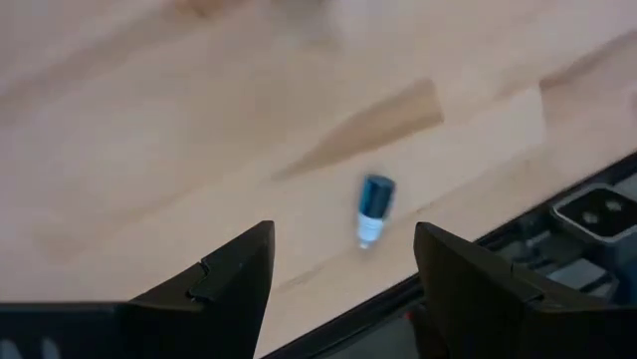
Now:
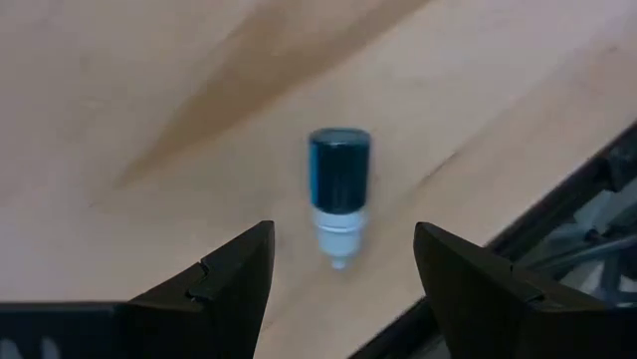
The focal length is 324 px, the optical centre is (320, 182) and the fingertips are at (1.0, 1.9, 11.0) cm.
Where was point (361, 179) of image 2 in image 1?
[385, 203]
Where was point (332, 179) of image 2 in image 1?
[373, 202]
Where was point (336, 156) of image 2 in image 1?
[378, 191]
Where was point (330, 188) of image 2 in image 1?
[371, 206]
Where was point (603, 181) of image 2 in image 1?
[515, 234]
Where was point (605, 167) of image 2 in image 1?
[517, 225]
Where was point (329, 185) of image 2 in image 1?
[371, 205]
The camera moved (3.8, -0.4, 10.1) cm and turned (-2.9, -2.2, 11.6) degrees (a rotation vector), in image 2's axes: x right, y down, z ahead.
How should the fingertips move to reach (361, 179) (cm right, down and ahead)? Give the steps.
Match in image 1: (385, 203)
Lens distortion: small
Without the rotation = (385, 203) rotated by (2.9, 2.2, -11.6) degrees = (399, 172)
Disparity in x = 399 - 361 = 38 px
Pixels from centre = 399 - 320 = 79 px
Depth = (focal length · move right - pixels from centre · move ahead) / disparity = (324 · 3.8 - 79 · 10.1) / 38 = (1231.2 - 797.9) / 38 = 433.3 / 38 = 11.4 cm
Right of the camera = (x - centre x) · depth / focal length = (361 - 320) · 11.4 / 324 = 1.4 cm
Down from the camera = (y - centre y) · depth / focal length = (179 - 182) · 11.4 / 324 = -0.1 cm
Offset = (right, down, depth) - fingertips = (1.4, -0.1, 11.4) - (1.0, 1.9, 11.0) = (0.4, -2.0, 0.4) cm
Between the fingers? maybe
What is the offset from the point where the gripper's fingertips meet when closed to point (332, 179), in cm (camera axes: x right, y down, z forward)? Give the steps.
Match in image 1: (373, 202)
Lens distortion: small
Without the rotation = (373, 202) rotated by (2.9, 2.2, -11.6) degrees = (387, 173)
Disparity in x = 387 - 332 = 55 px
Pixels from centre = 387 - 320 = 67 px
Depth = (focal length · move right - pixels from centre · move ahead) / disparity = (324 · 3.8 - 67 · 10.1) / 55 = (1231.2 - 676.7) / 55 = 554.5 / 55 = 10.1 cm
Right of the camera = (x - centre x) · depth / focal length = (332 - 320) · 10.1 / 324 = 0.4 cm
Down from the camera = (y - centre y) · depth / focal length = (179 - 182) · 10.1 / 324 = -0.1 cm
Offset = (right, down, depth) - fingertips = (0.4, -0.1, 10.1) - (1.0, 1.9, 11.0) = (-0.6, -2.0, -0.9) cm
Between the fingers? no
